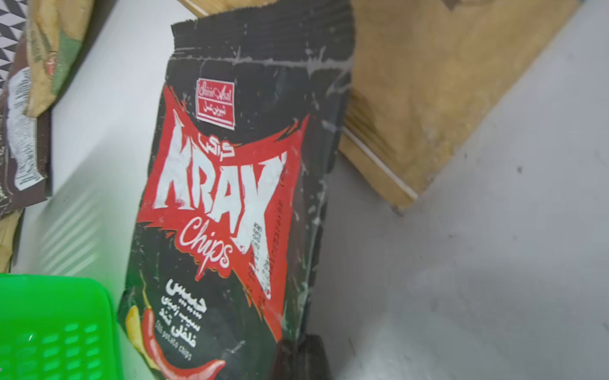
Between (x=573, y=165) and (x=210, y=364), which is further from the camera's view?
(x=210, y=364)

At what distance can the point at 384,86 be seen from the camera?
10.5cm

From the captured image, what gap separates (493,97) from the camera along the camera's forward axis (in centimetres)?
8.9

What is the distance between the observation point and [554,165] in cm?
8.2

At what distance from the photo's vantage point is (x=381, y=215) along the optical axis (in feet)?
0.34

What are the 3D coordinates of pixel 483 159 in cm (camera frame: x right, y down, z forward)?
(5.1, -0.8, 9.0)

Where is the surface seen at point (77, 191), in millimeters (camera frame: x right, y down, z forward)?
(-208, 2, 249)

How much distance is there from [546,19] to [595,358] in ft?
0.27

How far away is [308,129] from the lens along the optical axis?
99 mm

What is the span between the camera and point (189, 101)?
0.15 m

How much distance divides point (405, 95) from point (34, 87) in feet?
1.29

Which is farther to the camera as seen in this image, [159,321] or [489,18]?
[159,321]

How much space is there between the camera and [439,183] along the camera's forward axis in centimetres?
9.6

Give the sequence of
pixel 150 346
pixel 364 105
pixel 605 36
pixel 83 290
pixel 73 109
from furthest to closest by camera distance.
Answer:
pixel 73 109, pixel 83 290, pixel 150 346, pixel 364 105, pixel 605 36

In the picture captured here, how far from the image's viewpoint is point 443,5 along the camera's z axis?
0.314ft

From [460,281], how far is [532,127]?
0.04 metres

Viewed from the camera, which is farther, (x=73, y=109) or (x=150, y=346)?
(x=73, y=109)

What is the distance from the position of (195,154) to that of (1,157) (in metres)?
0.36

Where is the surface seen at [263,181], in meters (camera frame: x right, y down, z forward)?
(-0.017, -0.003, 0.116)

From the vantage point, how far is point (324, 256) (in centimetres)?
11.5

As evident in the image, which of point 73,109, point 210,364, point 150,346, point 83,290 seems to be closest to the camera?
point 210,364

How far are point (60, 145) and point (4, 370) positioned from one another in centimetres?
20.6
